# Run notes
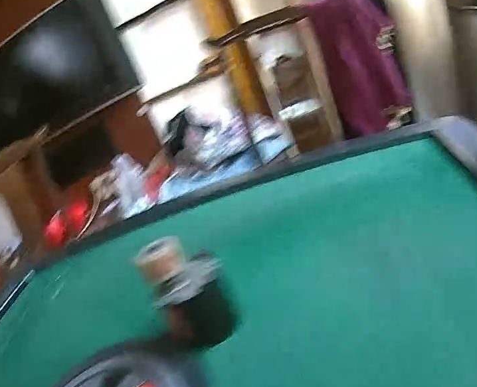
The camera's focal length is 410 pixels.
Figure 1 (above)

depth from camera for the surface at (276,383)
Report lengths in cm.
approx. 26.2 cm
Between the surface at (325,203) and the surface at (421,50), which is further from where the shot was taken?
the surface at (421,50)
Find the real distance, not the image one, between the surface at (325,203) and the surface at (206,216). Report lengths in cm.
approx. 18.0 cm
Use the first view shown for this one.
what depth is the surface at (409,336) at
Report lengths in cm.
approx. 25.0 cm
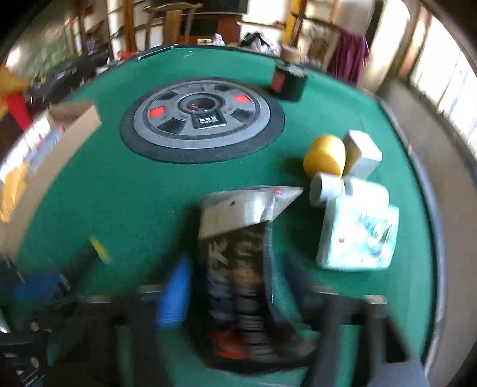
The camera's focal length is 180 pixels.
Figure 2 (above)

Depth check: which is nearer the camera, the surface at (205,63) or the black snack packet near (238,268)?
the black snack packet near (238,268)
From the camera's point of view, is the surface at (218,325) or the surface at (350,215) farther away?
the surface at (350,215)
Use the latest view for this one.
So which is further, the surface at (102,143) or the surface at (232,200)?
the surface at (102,143)
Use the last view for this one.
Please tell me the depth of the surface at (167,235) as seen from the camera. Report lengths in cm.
approx. 13.6 cm
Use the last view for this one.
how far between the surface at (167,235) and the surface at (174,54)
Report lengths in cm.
approx. 58.1 cm
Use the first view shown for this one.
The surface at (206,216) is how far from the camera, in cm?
approx. 57.6 cm
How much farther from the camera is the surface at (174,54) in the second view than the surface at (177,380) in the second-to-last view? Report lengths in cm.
10.0 cm
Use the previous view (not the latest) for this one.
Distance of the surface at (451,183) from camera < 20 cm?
no
